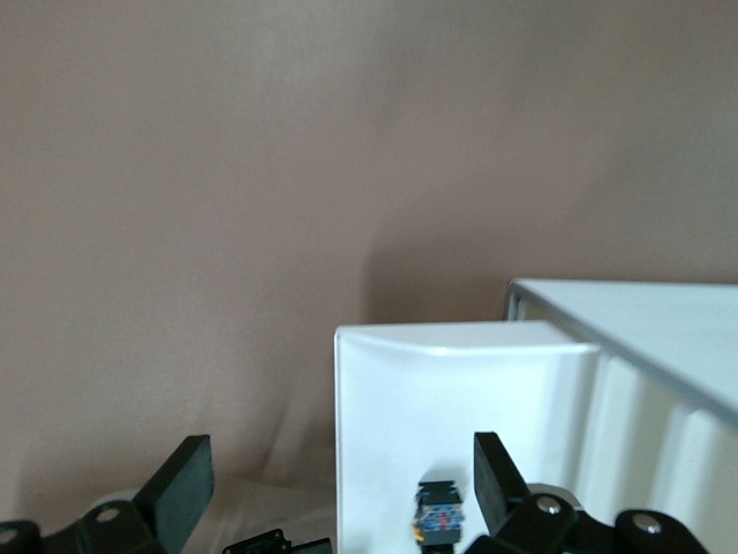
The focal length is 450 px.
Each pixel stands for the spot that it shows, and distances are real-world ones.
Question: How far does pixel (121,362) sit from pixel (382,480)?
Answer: Around 10.3 in.

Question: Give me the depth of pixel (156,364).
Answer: 16.5 in from the camera.

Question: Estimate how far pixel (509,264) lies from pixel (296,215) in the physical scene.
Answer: About 8.1 in apart.

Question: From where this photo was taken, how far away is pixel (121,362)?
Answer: 16.3 in from the camera.

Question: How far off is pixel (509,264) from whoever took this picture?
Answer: I'd estimate 17.0 in.

